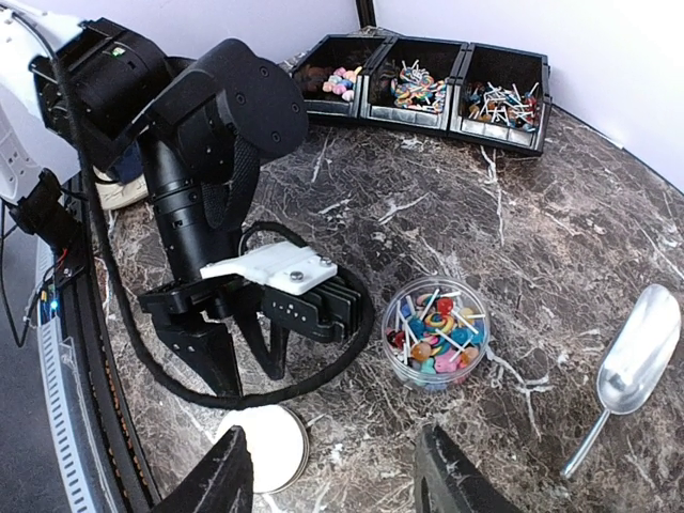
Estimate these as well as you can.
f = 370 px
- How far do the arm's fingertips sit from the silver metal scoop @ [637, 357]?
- Approx. 27.4 cm.
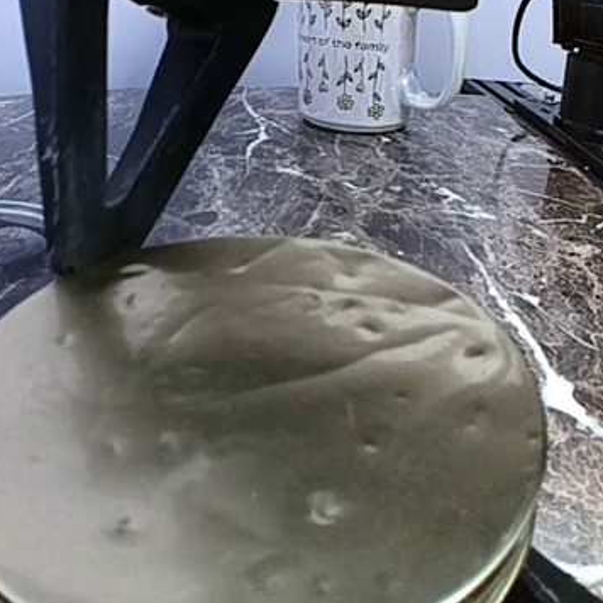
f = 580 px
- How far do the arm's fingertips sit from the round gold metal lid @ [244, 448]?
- Approx. 4.0 cm.
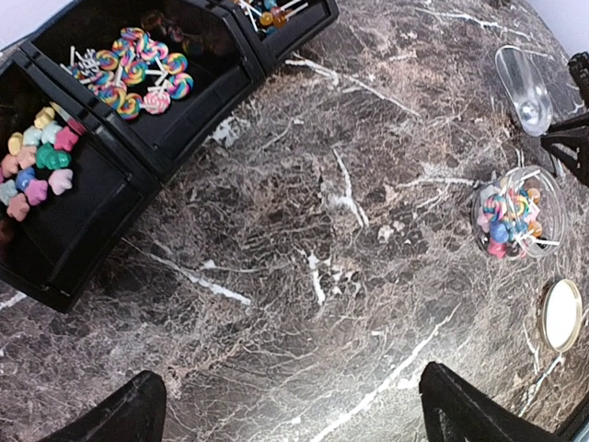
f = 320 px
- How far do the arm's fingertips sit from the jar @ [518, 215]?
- Approx. 25.8 cm.
